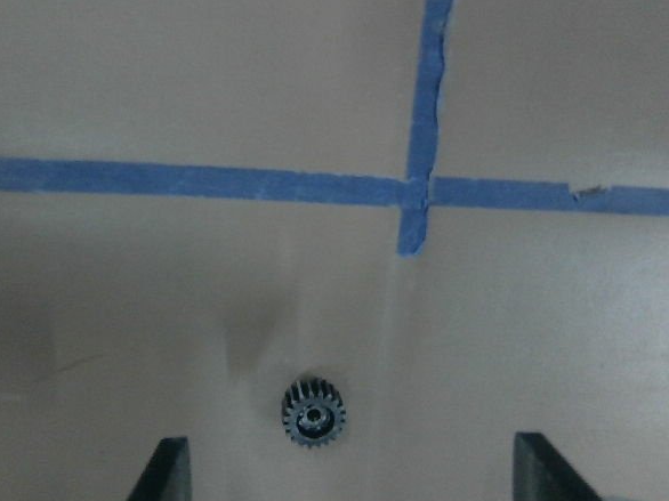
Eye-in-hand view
delta to the small black bearing gear at (312, 407) (gripper frame) (inches) ... left by 0, up by 0, forward by 1
